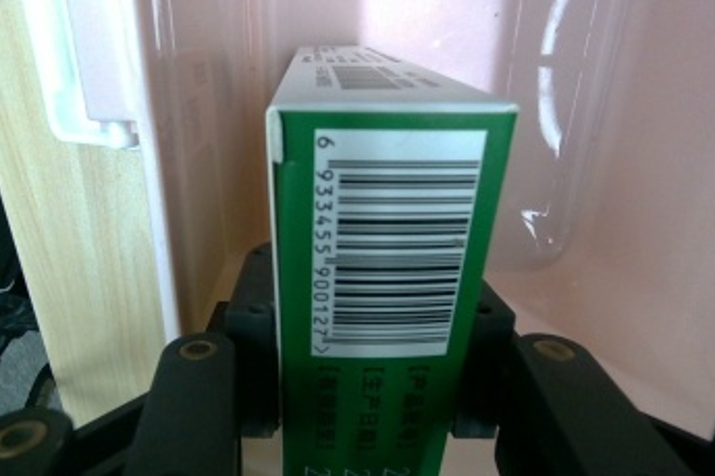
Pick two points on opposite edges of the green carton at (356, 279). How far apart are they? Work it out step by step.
Real size ≈ 3.0 cm
Opposite edges: (277, 263), (475, 304)
Size in pixels = √((475 - 277)² + (304 - 263)²) = 202 px
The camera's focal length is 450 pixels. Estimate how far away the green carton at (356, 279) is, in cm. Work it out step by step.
Distance = focal length × real size / size in pixels = 450 × 3.0 / 202 = 6.7 cm
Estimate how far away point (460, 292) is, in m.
0.066
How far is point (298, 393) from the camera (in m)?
0.072
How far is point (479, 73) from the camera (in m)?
0.185
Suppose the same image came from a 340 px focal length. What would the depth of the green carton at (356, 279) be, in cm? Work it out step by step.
Distance = focal length × real size / size in pixels = 340 × 3.0 / 202 = 5.0 cm
